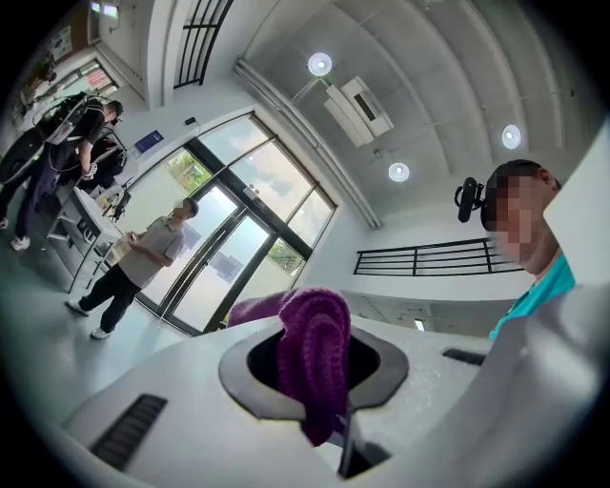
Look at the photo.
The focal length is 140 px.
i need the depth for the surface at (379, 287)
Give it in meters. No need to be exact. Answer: It's 2.90m away.
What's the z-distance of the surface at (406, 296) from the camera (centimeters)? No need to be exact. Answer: Around 234cm.
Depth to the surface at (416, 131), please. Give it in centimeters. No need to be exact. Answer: The camera is 269cm from the surface at (416, 131).
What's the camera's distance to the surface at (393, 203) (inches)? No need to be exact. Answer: That's 178in.
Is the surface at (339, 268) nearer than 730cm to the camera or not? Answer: Yes.
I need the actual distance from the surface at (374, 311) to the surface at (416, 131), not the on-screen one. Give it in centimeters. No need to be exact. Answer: The distance is about 566cm.
